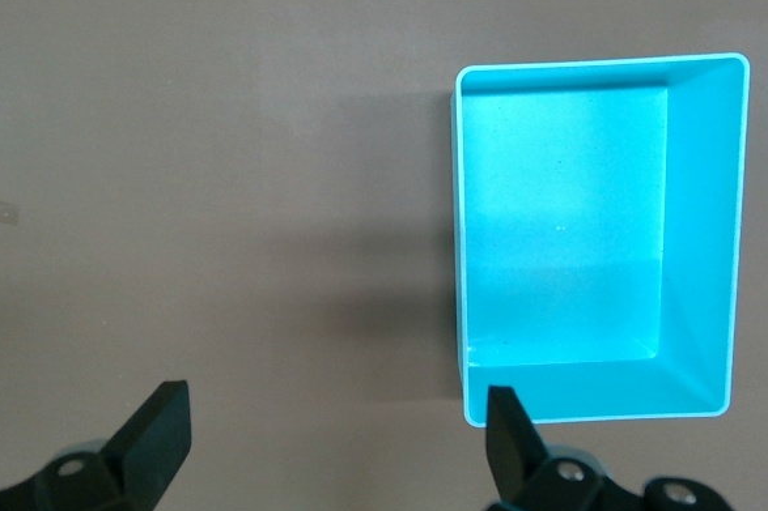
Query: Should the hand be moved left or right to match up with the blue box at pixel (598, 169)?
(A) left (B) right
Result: (B)
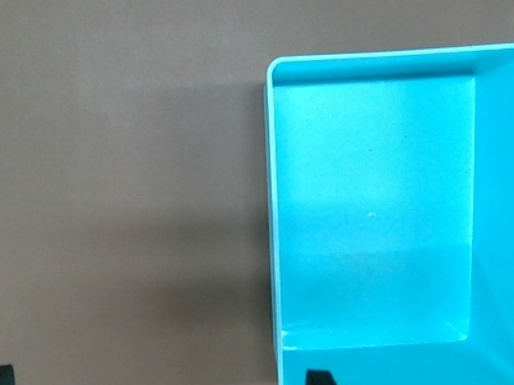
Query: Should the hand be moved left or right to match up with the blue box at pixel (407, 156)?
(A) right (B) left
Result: (A)
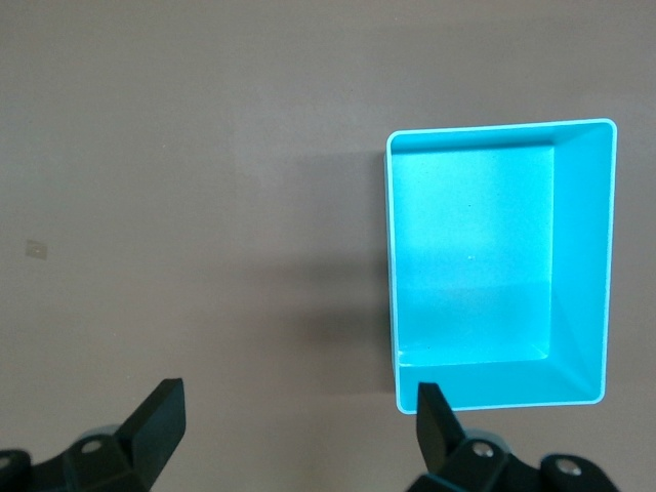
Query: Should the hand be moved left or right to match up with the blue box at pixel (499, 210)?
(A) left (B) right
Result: (B)
